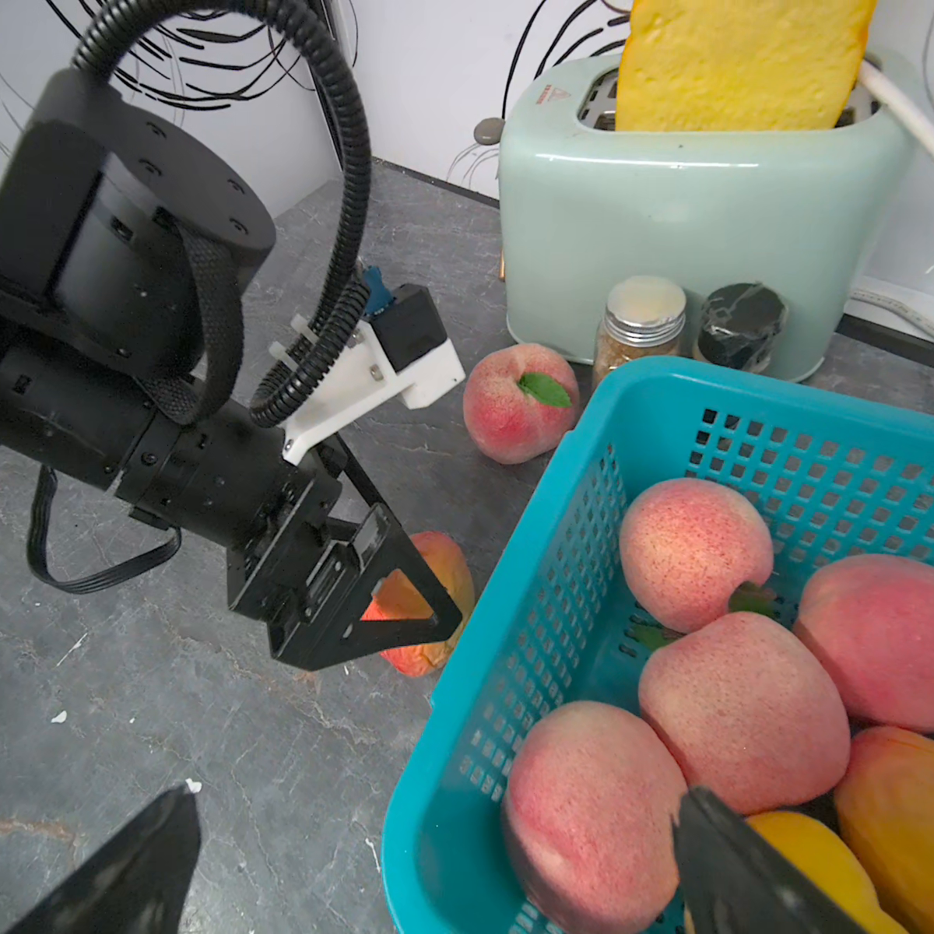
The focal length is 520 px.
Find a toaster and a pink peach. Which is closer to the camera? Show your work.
Toaster: pixel (697, 219), depth ≈ 29.2 cm
Pink peach: pixel (521, 411), depth ≈ 33.3 cm
Comparison: 29.2 < 33.3
Closer to the camera: toaster
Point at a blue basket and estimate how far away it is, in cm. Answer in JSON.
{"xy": [553, 567], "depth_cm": 24.4}
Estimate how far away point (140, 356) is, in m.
0.167
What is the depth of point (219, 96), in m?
0.627
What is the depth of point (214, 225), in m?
0.150
